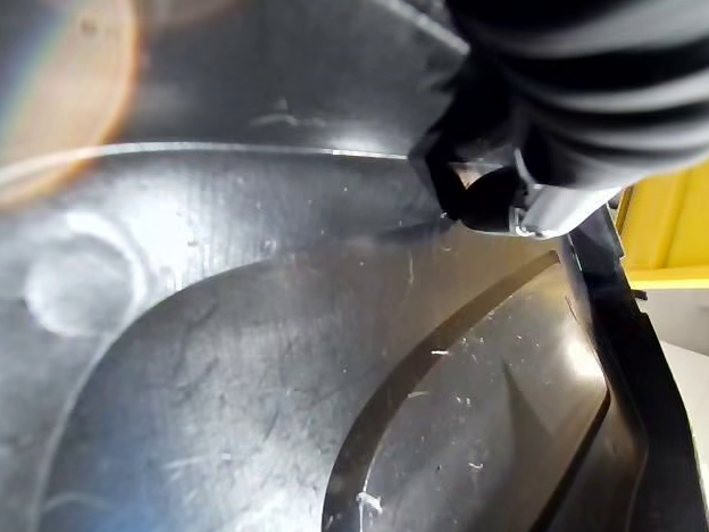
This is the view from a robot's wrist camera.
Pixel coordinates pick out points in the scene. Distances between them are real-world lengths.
How far do you reckon point (27, 229) is from point (524, 408)? Roughly is fine.

150 millimetres

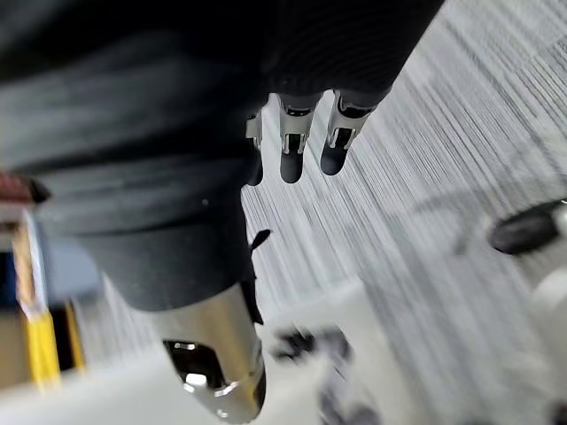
How far do you reckon point (139, 85) is from point (505, 150)? Roughly is fine.

676 millimetres

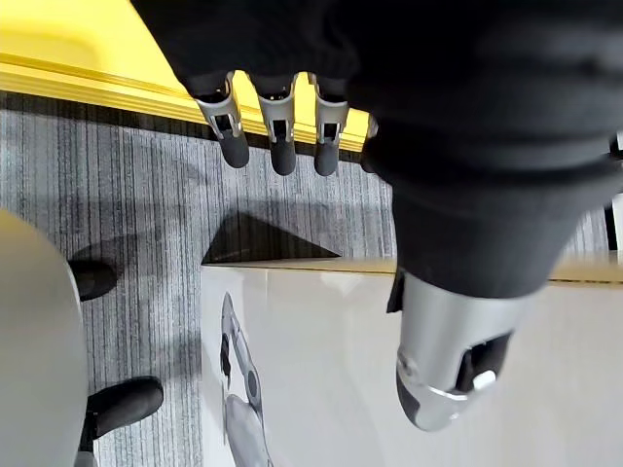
How far do you reckon point (236, 338) is from point (376, 297)? Roughly is fine.

278 millimetres

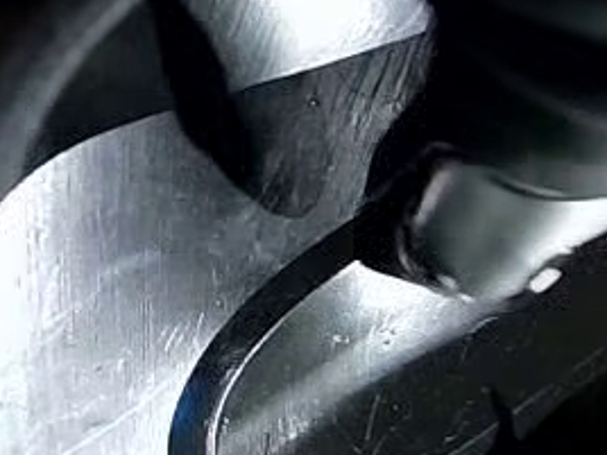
How far do you reckon point (569, 166) is from point (189, 166)? Roughly is fine.

42 millimetres

